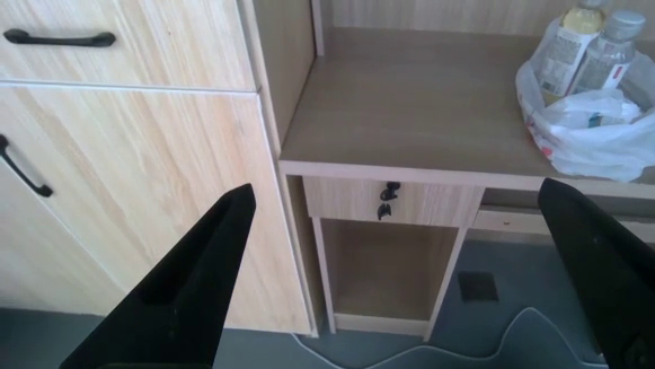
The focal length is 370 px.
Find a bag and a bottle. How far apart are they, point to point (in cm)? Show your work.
Bag: pixel (598, 141), depth ≈ 50.5 cm
Bottle: pixel (610, 54), depth ≈ 47.6 cm
Difference across the image ≈ 10.8 cm
Depth difference = 50.5 - 47.6 = 2.9 cm
Straight-line distance = √(difference across the image² + depth difference²) = √(10.8² + 2.9²) = 11.2 cm
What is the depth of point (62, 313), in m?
1.083
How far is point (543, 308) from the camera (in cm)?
111.8
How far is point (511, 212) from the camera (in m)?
0.626
